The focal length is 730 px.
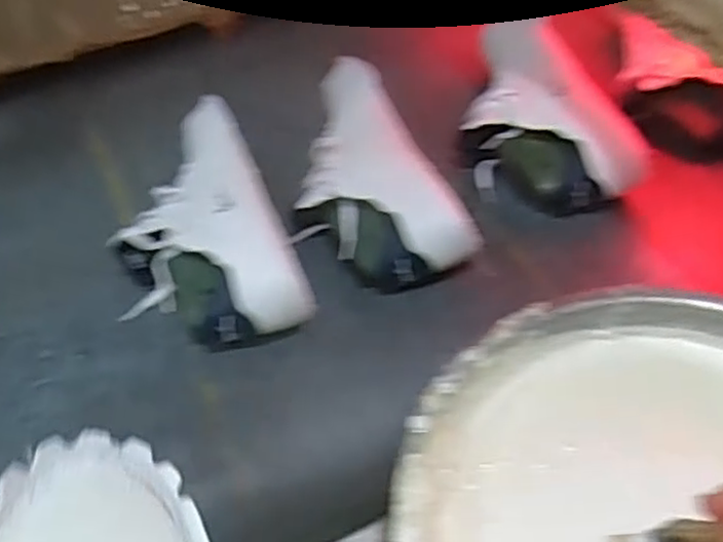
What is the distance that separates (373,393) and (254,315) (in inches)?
4.73

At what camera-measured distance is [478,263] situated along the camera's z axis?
2.262ft

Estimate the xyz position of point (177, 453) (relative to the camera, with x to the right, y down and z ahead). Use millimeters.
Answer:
(-145, 144, 573)

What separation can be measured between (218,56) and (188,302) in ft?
1.63

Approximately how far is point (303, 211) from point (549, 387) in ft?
1.06

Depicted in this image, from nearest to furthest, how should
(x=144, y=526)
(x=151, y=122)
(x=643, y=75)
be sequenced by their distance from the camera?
(x=144, y=526) → (x=643, y=75) → (x=151, y=122)

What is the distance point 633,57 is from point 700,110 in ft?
0.35

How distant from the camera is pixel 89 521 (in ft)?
1.11

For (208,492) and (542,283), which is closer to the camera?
(208,492)

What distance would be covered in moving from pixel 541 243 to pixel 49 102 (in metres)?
0.63

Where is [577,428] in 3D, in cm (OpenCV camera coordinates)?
(13.9, 10.2, 46.9)

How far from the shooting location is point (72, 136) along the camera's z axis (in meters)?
0.87

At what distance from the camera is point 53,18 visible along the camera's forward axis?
3.186 feet

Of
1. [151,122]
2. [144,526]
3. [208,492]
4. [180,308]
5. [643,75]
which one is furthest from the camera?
[151,122]

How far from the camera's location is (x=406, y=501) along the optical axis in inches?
16.45

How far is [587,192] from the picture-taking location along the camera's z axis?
27.73 inches

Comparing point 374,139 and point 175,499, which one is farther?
point 374,139

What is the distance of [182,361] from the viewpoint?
641mm

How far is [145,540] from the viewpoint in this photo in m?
0.34

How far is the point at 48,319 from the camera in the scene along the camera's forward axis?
68.0 centimetres

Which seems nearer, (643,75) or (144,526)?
(144,526)

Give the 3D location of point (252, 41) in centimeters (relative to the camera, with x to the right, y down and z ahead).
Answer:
(-15.3, -32.1, 101.7)

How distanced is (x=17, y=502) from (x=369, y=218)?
408 mm
